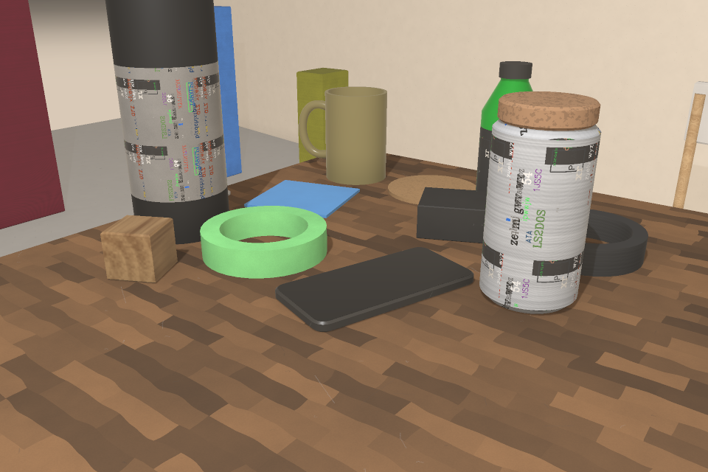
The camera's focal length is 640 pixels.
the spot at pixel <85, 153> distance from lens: 436.8cm
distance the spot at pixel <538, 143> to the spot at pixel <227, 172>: 354.0cm
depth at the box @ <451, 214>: 57.7cm
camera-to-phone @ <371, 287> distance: 47.9cm
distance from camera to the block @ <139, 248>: 49.4cm
